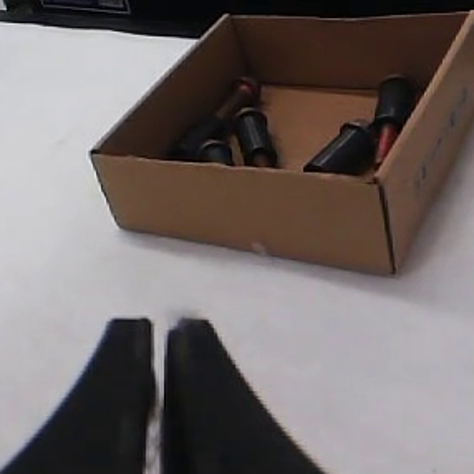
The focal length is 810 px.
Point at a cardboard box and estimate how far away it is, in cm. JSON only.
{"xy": [320, 67], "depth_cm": 47.5}
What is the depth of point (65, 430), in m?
0.088
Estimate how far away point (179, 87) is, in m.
0.457
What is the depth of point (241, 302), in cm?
35.9
